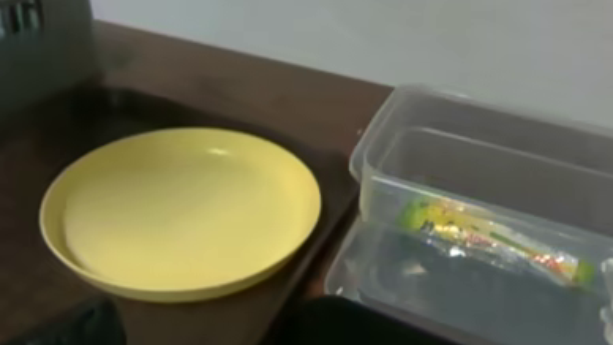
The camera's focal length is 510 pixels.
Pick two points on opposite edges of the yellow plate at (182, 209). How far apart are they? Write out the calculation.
Actual span ≈ 18.2 cm
Edges: (40, 215), (318, 215)
Apparent span = 318 - 40 = 278 px
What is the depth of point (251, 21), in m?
0.650
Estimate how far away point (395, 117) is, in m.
0.340
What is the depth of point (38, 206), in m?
0.360
